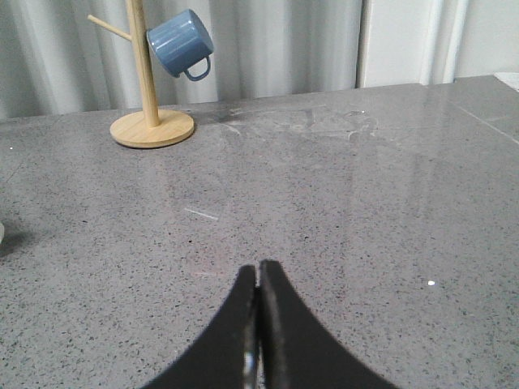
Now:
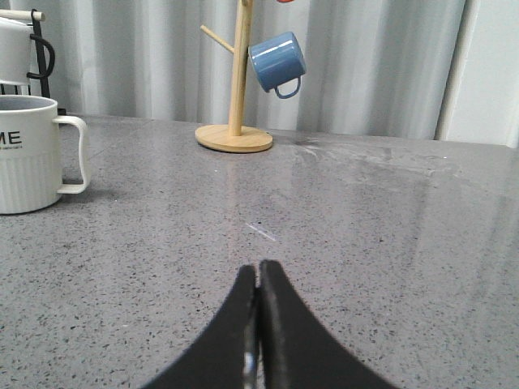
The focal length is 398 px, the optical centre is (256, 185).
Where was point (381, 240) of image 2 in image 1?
[306, 236]
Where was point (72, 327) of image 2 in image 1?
out of view
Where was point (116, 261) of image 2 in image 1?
[49, 328]
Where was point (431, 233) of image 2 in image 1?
[350, 217]
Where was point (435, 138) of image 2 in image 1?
[356, 84]
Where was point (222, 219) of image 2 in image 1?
[152, 245]
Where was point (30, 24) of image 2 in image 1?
out of view
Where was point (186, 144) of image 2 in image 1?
[103, 145]
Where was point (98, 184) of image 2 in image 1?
[15, 225]
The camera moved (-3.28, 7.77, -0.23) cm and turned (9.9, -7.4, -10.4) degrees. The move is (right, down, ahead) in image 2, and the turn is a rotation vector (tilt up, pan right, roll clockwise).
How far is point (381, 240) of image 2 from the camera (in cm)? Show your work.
Same point in image 1: (306, 236)
Lens distortion: small
Without the rotation = (306, 236) rotated by (-9.9, 7.4, 10.4) degrees = (345, 324)
Disparity in y = 324 - 240 = 84 px
Pixels from centre = 324 - 185 = 139 px
Depth = (focal length * move down - pixels from centre * move ahead) / disparity = (398 * 7.77 - 139 * (-0.23)) / 84 = (3092.46 - (-31.97)) / 84 = 3124.43 / 84 = 37.2 cm
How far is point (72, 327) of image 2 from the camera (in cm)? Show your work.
Same point in image 1: out of view, so can't triangulate
Estimated depth ~ 24.0 cm
